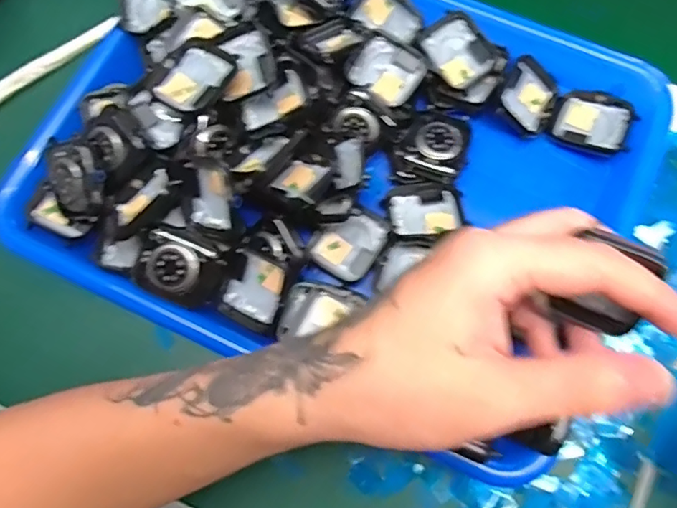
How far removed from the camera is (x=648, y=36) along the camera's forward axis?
103.2 centimetres

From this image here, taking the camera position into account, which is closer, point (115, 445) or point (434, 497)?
point (115, 445)

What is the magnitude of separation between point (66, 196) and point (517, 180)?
25.8 centimetres

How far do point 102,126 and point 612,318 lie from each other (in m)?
0.277

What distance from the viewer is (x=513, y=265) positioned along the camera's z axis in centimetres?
17.4

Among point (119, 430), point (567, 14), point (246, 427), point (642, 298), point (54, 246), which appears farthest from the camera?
point (567, 14)

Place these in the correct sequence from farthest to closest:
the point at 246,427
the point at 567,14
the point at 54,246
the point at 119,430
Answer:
the point at 567,14 > the point at 54,246 > the point at 119,430 > the point at 246,427

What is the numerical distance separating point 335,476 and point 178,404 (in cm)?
10.7

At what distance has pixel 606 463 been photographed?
275 millimetres

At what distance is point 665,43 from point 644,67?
948 mm

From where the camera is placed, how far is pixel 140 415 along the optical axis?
22.3 cm

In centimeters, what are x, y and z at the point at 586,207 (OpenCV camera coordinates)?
(14.9, -2.8, 30.8)

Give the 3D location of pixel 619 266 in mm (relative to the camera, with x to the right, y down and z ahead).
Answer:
(95, 4, 173)

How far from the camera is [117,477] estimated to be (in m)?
0.234

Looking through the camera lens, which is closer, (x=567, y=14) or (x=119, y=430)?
(x=119, y=430)

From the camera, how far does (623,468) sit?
0.273 m

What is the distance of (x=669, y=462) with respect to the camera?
27.1cm

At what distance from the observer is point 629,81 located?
0.989ft

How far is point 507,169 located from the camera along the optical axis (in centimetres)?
31.8

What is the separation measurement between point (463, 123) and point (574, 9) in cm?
91.8

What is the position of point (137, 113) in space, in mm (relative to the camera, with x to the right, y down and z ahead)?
(-112, -79, 308)

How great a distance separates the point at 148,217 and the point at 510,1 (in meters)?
0.962
